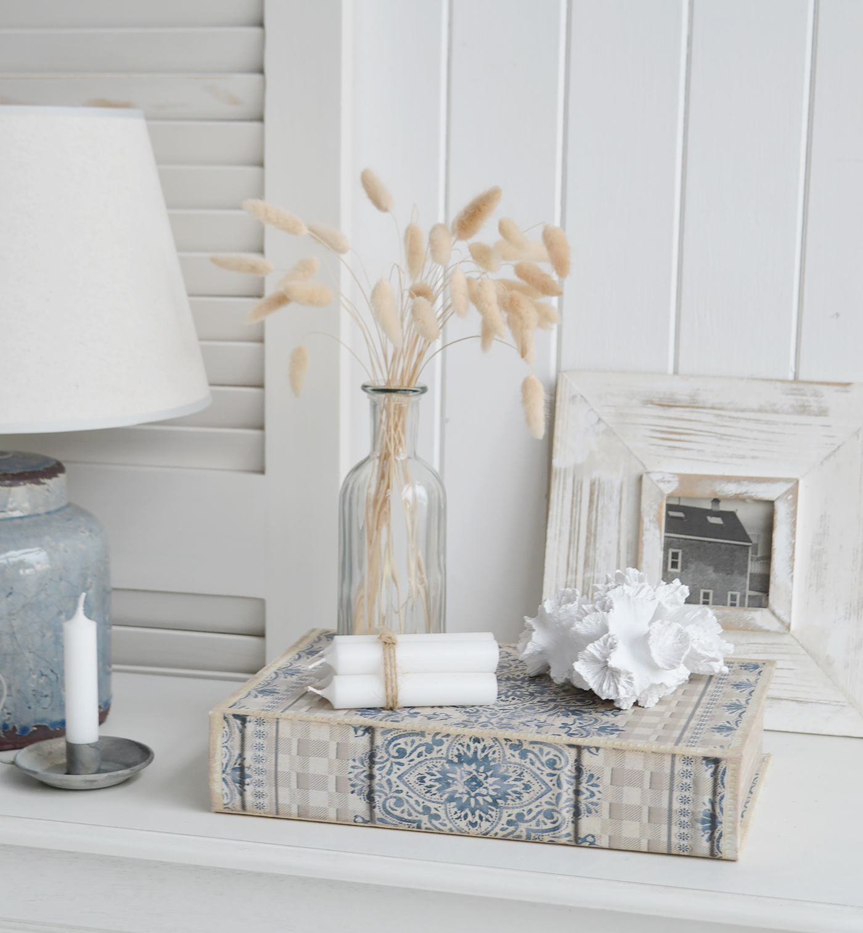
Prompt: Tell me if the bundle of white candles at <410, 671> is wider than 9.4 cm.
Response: Nope.

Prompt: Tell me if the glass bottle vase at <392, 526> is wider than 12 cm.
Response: Nope.

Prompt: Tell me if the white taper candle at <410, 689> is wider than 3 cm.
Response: Nope.

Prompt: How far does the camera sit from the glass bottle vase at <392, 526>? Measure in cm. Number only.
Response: 103.9

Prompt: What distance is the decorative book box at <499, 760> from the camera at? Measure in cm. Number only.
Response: 89.5

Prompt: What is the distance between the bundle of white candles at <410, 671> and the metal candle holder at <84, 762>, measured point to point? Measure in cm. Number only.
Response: 21.6

